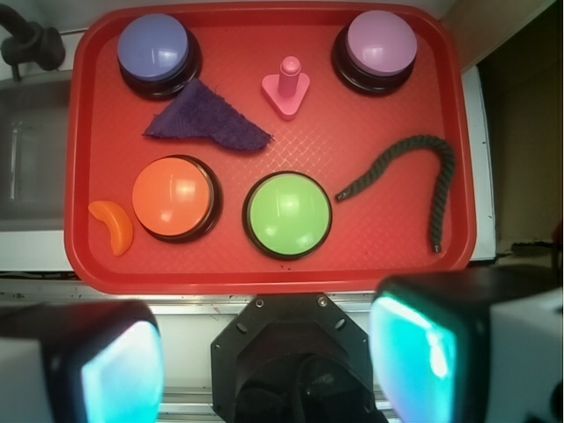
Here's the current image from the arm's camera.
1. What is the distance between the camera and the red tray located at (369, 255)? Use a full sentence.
The red tray located at (369, 255) lies at roughly 30.2 centimeters from the camera.
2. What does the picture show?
A red tray holds four round buttons in blue, purple, orange and green, along with a purple cloth, a pink peg-like piece, a dark rope and a curved orange object, with a gripper at the bottom of the view.
